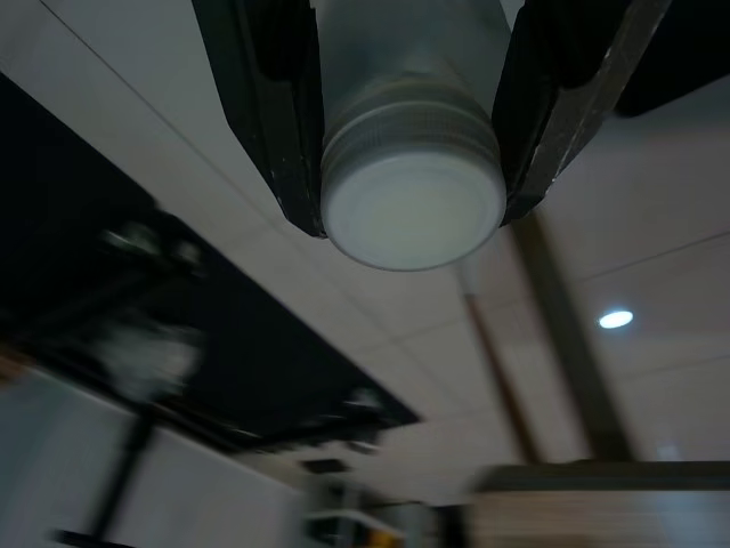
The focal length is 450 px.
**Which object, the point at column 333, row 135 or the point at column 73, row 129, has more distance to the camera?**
The point at column 73, row 129 is further.

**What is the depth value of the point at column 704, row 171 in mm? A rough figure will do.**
About 858 millimetres.

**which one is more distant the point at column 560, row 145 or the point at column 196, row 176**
The point at column 196, row 176 is farther.

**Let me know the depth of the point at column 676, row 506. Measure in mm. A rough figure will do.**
Looks like 302 millimetres.

